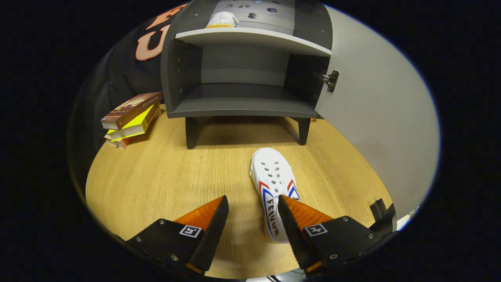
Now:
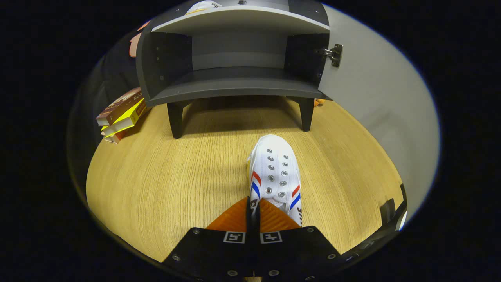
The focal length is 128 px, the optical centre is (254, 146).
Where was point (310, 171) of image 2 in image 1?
[307, 178]
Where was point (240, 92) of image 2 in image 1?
[254, 113]
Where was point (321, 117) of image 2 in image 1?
[315, 132]
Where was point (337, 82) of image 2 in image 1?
[331, 105]
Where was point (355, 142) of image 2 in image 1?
[345, 153]
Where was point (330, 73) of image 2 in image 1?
[325, 97]
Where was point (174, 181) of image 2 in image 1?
[192, 187]
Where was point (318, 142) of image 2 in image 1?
[313, 154]
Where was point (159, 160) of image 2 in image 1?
[174, 168]
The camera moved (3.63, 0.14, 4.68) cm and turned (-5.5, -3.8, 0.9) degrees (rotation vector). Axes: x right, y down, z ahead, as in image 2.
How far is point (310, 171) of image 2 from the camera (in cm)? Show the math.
Match in image 1: (307, 178)
Lens distortion: too large to triangulate
Depth ≈ 22.0 cm
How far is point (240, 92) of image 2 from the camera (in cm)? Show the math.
Match in image 1: (254, 113)
Lens distortion: too large to triangulate
Depth ≈ 18.3 cm
